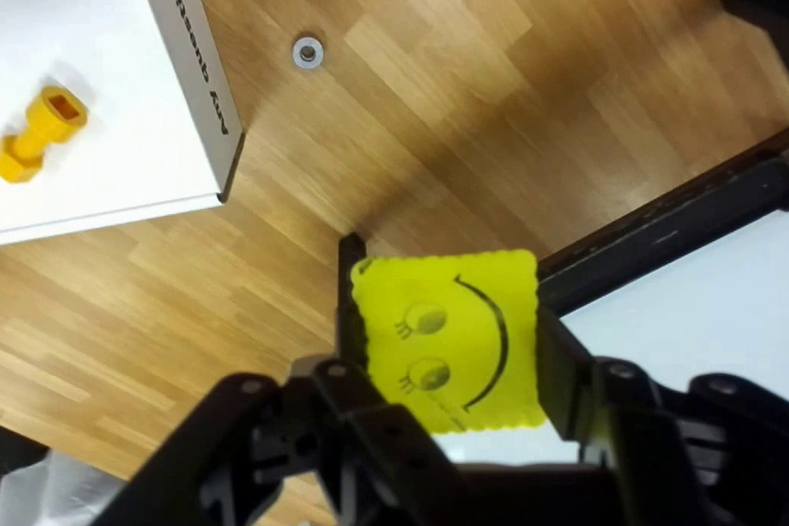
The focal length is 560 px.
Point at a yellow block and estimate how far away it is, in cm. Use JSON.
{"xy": [448, 305], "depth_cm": 15.2}
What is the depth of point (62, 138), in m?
0.357
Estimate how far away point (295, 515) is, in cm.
87.0
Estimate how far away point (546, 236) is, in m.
0.554
